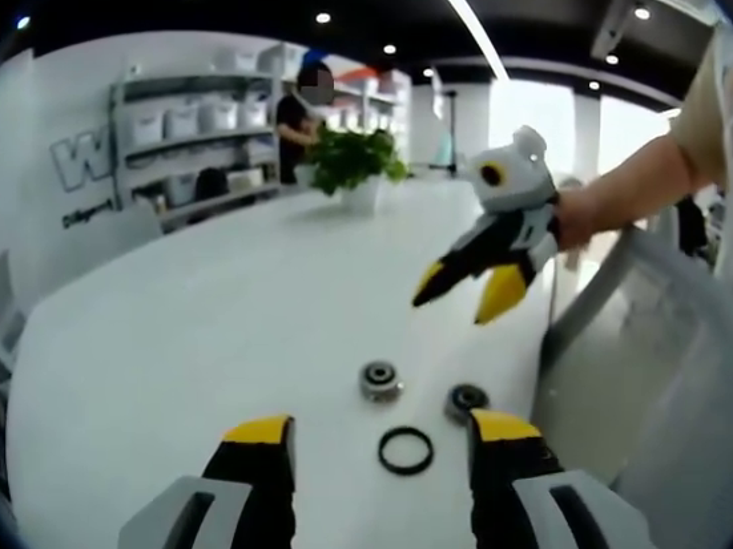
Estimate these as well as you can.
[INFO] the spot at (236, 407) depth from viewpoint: 23.9 cm
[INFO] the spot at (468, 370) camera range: 28.0 cm
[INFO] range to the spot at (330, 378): 28.1 cm
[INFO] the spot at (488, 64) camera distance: 343.7 cm
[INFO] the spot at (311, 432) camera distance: 21.8 cm
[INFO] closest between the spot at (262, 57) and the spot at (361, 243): The spot at (361, 243)
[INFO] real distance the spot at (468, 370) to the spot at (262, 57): 293.1 cm
